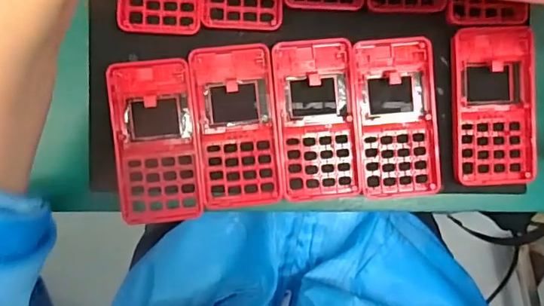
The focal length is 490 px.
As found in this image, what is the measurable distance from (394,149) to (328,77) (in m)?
0.078

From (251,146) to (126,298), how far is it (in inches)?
8.09

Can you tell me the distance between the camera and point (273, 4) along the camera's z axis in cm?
38.2

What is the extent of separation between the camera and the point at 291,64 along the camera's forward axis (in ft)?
1.254

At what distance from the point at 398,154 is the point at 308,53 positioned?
10.7cm

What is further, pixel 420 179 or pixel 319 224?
pixel 319 224

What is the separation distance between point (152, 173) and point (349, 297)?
0.595 ft

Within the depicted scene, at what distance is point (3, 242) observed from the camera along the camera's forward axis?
278 mm

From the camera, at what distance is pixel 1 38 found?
0.230 meters

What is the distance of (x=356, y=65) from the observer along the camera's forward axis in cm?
38.0

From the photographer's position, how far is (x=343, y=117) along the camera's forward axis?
0.388 m

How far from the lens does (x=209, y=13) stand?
378 mm

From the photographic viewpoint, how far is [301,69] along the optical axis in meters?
0.383

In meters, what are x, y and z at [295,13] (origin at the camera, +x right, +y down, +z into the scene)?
(0.018, -0.108, 0.379)

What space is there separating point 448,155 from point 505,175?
4.7 centimetres

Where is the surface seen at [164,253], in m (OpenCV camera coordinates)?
(-0.101, 0.094, 0.461)

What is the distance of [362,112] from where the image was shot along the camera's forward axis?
385mm

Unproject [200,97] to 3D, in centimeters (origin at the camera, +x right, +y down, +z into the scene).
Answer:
(-5.5, -4.3, 38.1)

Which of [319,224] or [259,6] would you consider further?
[319,224]

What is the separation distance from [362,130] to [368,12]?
0.092m
